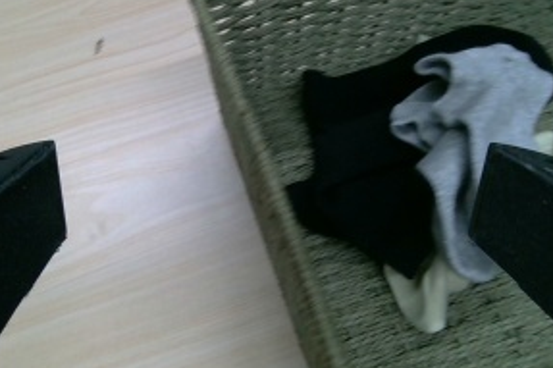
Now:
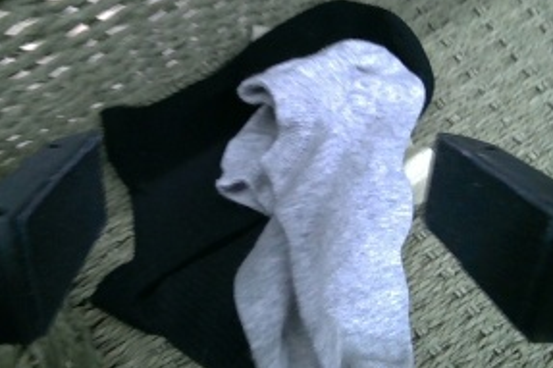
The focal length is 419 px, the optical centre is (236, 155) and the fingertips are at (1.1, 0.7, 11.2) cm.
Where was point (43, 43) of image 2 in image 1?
[314, 3]
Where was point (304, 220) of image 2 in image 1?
[473, 137]
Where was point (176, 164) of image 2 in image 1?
[349, 118]
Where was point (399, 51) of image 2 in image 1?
[535, 57]
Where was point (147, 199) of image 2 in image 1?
[327, 137]
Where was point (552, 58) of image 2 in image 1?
out of view
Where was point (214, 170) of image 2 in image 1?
[383, 121]
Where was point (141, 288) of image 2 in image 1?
[326, 186]
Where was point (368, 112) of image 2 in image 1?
[517, 82]
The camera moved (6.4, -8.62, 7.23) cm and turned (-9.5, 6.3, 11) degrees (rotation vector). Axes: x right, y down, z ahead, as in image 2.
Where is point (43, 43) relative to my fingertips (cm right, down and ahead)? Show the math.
Match in image 1: (314, 3)
Lens distortion: small
Corrected for the turn = (314, 3) rotated by (9.5, -6.3, -11) degrees = (232, -88)
Disparity in x = 232 - 43 = 189 px
Pixels from centre = 232 - 236 = -4 px
Depth = (focal length * move right - pixels from centre * move ahead) / disparity = (419 * 6.4 - (-4) * 7.23) / 189 = (2681.6 - (-28.92)) / 189 = 2710.52 / 189 = 14.3 cm
Right of the camera = (x - centre x) * depth / focal length = (43 - 236) * 14.3 / 419 = -6.6 cm
Down from the camera = (y - centre y) * depth / focal length = (43 - 155) * 14.3 / 419 = -3.8 cm
Offset = (right, down, depth) - fingertips = (-6.6, -3.8, 14.3) - (1.1, 0.7, 11.2) = (-7.7, -4.5, 3.1) cm
Would closing now pinch that exact spot? no
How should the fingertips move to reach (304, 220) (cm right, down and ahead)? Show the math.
Match in image 1: (473, 137)
Lens distortion: small
Corrected for the turn = (473, 137) rotated by (9.5, -6.3, -11) degrees = (408, 29)
Disparity in y = 29 - 220 = -191 px
Pixels from centre = 29 - 155 = -126 px
Depth = (focal length * move down - pixels from centre * move ahead) / disparity = (419 * (-8.62) - (-126) * 7.23) / (-191) = (-3611.78 - (-910.98)) / (-191) = -2700.8 / (-191) = 14.1 cm
Right of the camera = (x - centre x) * depth / focal length = (304 - 236) * 14.1 / 419 = 2.3 cm
Down from the camera = (y - centre y) * depth / focal length = (220 - 155) * 14.1 / 419 = 2.2 cm
Offset = (right, down, depth) - fingertips = (2.3, 2.2, 14.1) - (1.1, 0.7, 11.2) = (1.2, 1.5, 2.9) cm
Would closing now pinch that exact spot? no
